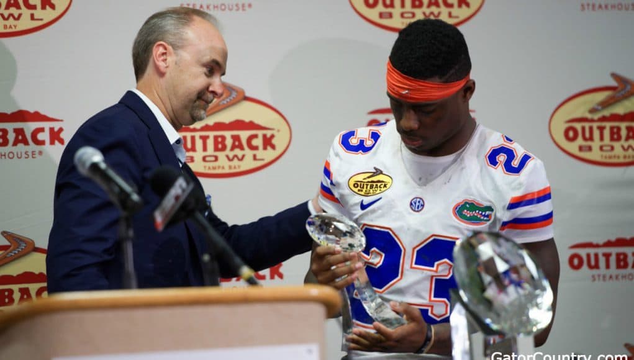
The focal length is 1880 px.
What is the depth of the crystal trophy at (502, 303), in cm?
360.7
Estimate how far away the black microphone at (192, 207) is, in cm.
357.2
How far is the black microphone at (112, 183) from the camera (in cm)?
357.2
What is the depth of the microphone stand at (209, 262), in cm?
360.8
